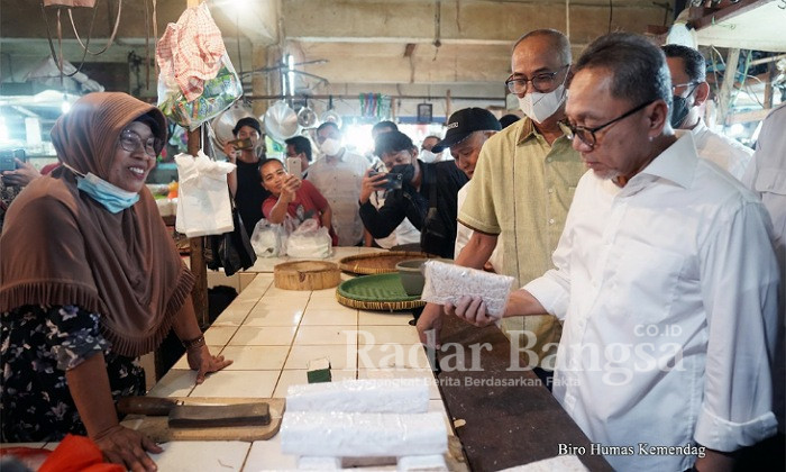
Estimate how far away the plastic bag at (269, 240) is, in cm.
385.2
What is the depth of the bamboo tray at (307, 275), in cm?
294.9
